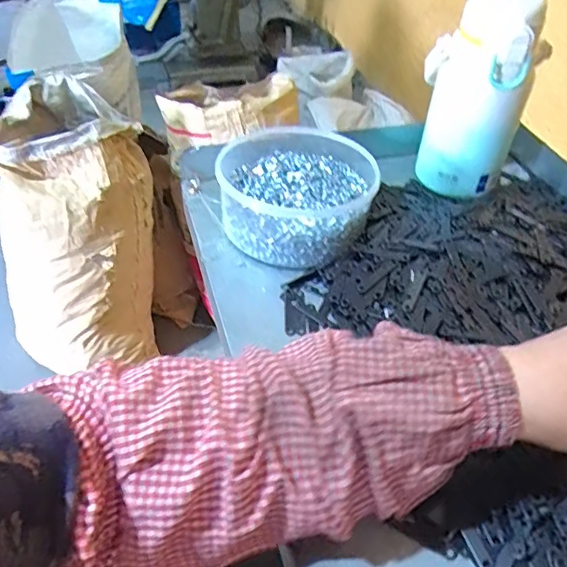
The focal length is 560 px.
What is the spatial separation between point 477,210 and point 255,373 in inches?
14.20

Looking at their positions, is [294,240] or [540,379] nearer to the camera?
[540,379]

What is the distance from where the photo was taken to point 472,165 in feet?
1.887

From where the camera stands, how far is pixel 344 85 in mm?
2228

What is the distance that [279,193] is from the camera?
0.521m

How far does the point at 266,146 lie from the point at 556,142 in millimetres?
1306

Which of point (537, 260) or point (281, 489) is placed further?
point (537, 260)

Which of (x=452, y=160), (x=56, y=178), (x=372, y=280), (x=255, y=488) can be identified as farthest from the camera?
(x=56, y=178)

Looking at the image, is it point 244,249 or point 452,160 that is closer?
point 244,249

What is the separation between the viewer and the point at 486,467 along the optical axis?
0.353 meters

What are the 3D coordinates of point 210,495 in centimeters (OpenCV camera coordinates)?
(-3.6, 10.4, 27.4)

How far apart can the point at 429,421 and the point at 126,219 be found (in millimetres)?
1018

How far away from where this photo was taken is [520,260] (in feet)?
1.629

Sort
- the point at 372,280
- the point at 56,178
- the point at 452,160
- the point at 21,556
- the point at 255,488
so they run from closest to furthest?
the point at 21,556
the point at 255,488
the point at 372,280
the point at 452,160
the point at 56,178

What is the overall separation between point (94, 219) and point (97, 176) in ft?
0.307

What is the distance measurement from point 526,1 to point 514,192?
193 millimetres

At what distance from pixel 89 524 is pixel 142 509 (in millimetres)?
25

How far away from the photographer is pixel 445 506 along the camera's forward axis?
341 mm

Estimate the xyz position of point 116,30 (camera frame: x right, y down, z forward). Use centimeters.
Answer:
(-48.1, -72.7, 159.8)

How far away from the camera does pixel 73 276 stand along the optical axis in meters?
1.192

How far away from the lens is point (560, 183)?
1.979ft

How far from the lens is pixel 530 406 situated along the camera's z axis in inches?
11.14

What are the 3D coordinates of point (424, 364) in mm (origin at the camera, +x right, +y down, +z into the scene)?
(71, 41, 282)
